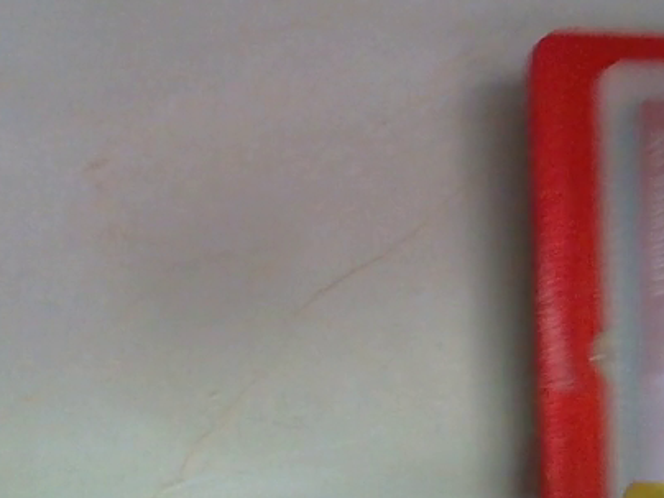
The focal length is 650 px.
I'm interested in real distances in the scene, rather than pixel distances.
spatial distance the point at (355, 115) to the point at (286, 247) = 27mm
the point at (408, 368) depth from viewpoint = 120mm
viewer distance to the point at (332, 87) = 119mm
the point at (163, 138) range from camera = 113mm
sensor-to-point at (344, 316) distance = 118mm
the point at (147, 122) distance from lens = 112mm
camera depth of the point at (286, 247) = 116mm
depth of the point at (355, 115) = 119mm
